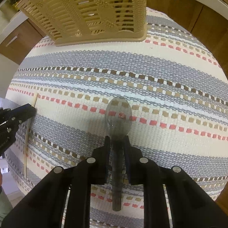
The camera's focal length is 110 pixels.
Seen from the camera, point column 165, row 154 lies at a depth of 0.12 m.
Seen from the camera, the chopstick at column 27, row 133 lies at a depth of 0.16 m.
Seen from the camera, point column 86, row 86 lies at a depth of 0.15 m.
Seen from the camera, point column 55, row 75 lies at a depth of 0.16 m.
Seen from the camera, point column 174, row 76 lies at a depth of 0.12 m.
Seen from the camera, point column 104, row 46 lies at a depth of 0.15 m.
